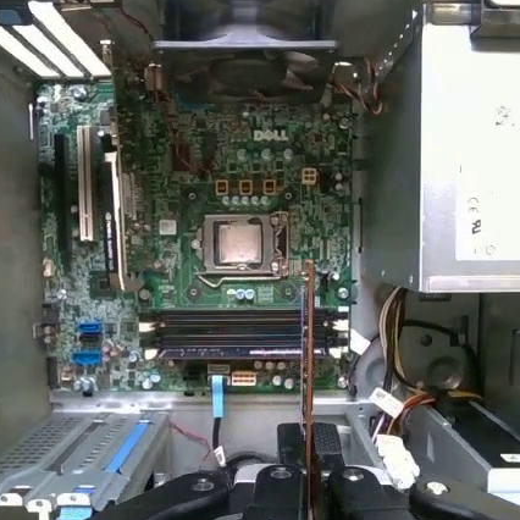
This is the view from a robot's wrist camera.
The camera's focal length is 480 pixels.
Is the CPU socket narrow enough for the fingers, given they open to 9 cm?
[A] Yes
[B] No
[A] Yes
In the camera's frame, what displacement brings the motherboard at (186,214) to where the CPU socket at (245,244) is? Give left/right, up/down and forward/back.
[A] 4.7 cm to the right; 2.4 cm up; 0.3 cm back
[B] 4.7 cm to the left; 2.4 cm up; 0.3 cm back
[C] 4.7 cm to the right; 2.4 cm down; 0.3 cm back
[D] 4.7 cm to the left; 2.4 cm down; 0.3 cm back
[C] 4.7 cm to the right; 2.4 cm down; 0.3 cm back
